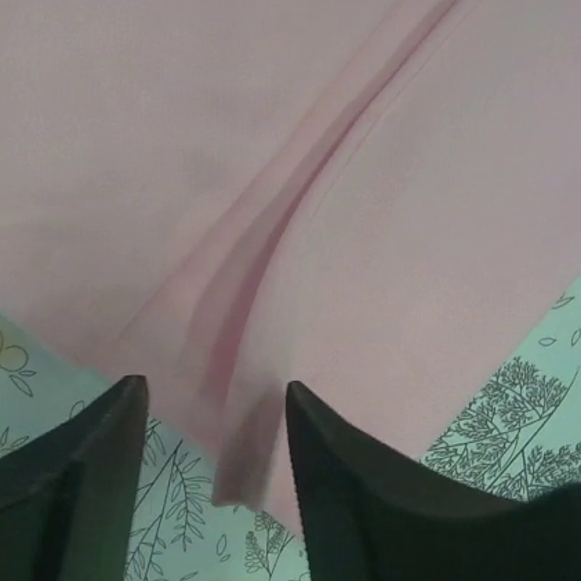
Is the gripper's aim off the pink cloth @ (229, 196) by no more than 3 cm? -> yes
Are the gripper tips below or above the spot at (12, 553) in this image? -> above
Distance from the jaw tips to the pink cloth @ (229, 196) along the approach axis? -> approx. 6.3 cm
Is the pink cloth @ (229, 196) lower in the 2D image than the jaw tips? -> no
